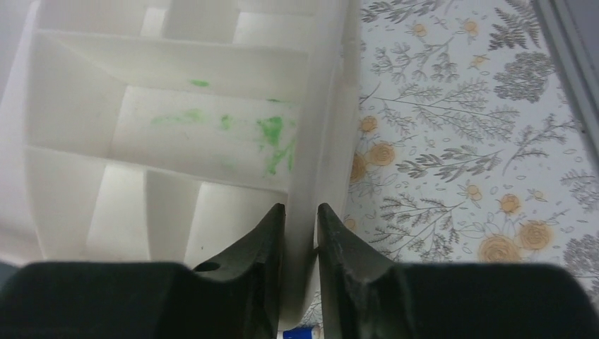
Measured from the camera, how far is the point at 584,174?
0.32 meters

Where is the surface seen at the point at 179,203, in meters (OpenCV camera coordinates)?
(-0.063, 0.015, 0.157)

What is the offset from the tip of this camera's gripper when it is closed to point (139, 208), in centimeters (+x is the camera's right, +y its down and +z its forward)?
(-8.9, 0.1, 1.8)

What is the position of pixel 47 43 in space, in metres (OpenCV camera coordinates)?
(-0.125, -0.063, 0.148)

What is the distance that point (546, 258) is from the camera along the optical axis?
1.015 feet

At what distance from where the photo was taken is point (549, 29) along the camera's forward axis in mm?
345

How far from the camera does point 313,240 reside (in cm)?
11.6

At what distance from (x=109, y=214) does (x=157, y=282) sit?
0.549 ft

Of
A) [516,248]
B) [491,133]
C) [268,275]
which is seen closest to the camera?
[268,275]

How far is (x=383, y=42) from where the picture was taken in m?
0.37

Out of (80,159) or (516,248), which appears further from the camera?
(516,248)

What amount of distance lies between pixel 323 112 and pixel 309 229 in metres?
0.04

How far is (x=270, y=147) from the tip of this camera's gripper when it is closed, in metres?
0.04

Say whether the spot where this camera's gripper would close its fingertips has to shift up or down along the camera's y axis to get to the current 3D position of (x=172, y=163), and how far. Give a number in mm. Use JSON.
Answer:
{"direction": "up", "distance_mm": 24}

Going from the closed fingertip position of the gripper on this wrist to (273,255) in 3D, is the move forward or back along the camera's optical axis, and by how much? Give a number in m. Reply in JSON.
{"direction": "back", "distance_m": 0.055}

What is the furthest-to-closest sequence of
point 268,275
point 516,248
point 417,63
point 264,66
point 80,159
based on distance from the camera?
point 417,63 > point 516,248 > point 80,159 > point 264,66 > point 268,275

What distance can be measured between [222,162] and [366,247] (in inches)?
3.89

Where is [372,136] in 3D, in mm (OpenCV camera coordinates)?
(82, -43, 359)

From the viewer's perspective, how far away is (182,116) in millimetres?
171

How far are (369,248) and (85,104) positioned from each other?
0.17 meters

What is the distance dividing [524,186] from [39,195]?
0.41 m

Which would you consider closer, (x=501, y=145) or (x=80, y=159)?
(x=80, y=159)

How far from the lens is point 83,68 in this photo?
0.16 meters

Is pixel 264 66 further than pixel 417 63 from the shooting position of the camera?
No

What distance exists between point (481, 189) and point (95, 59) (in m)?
0.36

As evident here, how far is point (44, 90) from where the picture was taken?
15.1 centimetres

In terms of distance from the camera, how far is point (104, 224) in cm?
17.1
